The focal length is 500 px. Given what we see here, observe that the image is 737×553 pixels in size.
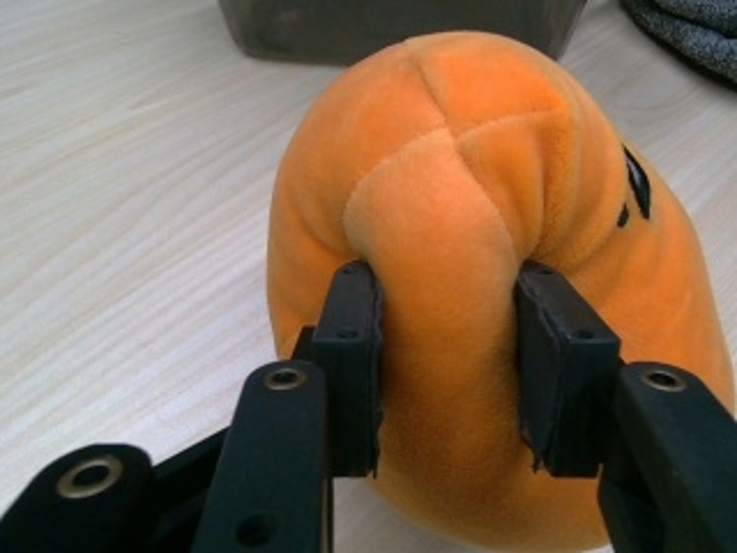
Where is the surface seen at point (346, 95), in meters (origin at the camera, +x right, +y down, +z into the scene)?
(-0.005, -0.042, 0.116)

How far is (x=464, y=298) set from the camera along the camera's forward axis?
91 millimetres

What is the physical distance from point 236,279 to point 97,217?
76 mm

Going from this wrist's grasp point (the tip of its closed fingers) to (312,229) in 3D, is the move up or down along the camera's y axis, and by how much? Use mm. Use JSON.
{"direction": "up", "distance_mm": 19}

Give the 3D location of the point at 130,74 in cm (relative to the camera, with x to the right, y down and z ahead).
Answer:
(-13.7, -11.6, 29.6)

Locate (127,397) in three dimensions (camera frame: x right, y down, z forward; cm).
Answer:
(-8.7, 4.4, 18.7)

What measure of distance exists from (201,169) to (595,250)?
201 mm

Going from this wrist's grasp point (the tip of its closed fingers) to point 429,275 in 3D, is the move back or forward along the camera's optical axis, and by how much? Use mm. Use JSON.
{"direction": "back", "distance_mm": 21}

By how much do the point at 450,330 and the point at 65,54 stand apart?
0.325 metres

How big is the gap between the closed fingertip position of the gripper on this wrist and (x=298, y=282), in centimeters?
4.0

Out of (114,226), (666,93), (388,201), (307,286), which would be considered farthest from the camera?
(666,93)

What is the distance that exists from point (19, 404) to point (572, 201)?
199 millimetres

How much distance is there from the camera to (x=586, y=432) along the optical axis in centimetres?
7.5

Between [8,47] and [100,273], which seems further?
[8,47]

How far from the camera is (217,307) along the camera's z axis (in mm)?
207

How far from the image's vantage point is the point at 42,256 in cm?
22.4

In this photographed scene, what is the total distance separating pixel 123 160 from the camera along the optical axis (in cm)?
25.6

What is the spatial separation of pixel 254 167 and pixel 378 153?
0.535 feet

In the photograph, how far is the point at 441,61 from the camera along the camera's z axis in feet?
0.342

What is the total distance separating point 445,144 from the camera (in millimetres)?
95

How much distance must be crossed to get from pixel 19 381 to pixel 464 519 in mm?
176

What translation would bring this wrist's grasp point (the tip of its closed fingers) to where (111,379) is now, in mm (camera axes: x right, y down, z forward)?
(-112, 31, 79)

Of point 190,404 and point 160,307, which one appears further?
point 160,307

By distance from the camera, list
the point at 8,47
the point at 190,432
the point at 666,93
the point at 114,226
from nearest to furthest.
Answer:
the point at 190,432
the point at 114,226
the point at 666,93
the point at 8,47

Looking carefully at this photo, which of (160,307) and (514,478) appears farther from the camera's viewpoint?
(160,307)

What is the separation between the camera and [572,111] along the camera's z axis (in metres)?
0.097

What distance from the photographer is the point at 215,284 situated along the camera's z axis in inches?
8.40
